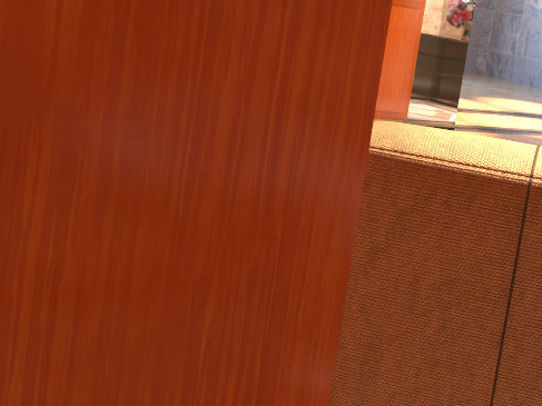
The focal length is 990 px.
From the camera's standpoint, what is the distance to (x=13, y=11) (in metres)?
0.37

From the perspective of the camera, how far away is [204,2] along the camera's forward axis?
41 centimetres

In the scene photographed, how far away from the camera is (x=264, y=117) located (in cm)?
44

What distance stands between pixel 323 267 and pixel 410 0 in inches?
259

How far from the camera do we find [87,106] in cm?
39

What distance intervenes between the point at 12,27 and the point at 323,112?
0.15 metres

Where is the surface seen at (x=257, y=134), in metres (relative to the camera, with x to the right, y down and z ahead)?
(-0.01, -0.03, 0.44)

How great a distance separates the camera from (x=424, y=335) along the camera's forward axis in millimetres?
1041

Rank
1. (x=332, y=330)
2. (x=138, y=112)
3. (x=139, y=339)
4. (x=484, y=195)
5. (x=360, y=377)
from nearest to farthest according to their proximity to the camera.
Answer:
(x=138, y=112)
(x=139, y=339)
(x=332, y=330)
(x=484, y=195)
(x=360, y=377)

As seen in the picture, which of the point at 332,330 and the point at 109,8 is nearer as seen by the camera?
the point at 109,8

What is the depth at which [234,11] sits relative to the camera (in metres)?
0.41

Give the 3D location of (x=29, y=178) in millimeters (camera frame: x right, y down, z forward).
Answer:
(-93, -10, 390)

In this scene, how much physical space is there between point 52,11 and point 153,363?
0.16 meters

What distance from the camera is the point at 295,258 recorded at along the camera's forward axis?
464 mm

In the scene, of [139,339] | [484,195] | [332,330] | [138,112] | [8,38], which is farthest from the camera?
[484,195]

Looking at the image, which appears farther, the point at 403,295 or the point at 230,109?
the point at 403,295

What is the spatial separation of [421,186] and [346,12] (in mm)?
570

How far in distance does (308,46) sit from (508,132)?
29.8 feet

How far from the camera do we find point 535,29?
16.0 m

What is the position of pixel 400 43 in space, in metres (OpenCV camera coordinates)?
(0.91, -1.12, 6.88)

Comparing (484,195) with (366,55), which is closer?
(366,55)

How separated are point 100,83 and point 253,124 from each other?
0.07m

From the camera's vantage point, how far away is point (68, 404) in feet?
1.39
